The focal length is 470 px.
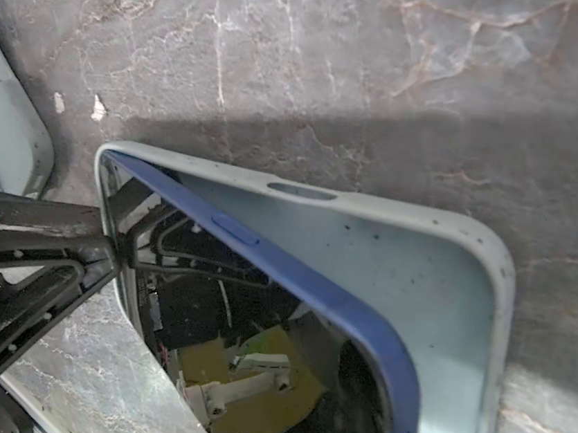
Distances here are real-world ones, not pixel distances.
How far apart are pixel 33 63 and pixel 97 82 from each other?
0.050m

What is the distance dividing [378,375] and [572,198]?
5.3cm

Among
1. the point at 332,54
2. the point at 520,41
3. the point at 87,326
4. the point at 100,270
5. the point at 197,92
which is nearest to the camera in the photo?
the point at 520,41

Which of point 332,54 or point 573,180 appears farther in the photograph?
point 332,54

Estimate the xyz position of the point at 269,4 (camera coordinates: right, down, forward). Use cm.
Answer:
(-0.5, -5.4, 12.8)

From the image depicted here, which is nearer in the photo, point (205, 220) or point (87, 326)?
point (205, 220)

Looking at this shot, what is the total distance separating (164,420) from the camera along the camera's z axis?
0.222 m

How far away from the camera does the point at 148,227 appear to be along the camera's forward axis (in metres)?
0.157

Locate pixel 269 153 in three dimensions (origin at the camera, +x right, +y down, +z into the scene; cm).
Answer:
(-0.6, -1.8, 14.1)

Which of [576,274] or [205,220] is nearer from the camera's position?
[576,274]

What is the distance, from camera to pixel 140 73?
0.167 meters

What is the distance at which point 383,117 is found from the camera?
0.382ft

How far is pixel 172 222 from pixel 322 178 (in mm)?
50

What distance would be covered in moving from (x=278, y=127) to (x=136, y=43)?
0.067 meters

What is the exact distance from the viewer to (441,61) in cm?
10.5

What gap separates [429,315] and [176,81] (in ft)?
0.346

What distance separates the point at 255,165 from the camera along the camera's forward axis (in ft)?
0.480

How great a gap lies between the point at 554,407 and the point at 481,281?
0.032 metres

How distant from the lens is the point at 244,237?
0.364 ft

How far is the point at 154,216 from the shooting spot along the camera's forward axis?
0.504 feet

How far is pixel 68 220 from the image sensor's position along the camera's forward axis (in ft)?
0.588

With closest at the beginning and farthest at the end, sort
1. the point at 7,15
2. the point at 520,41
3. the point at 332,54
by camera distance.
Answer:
the point at 520,41, the point at 332,54, the point at 7,15

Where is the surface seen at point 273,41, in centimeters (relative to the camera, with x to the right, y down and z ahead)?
(-0.4, -4.6, 13.0)
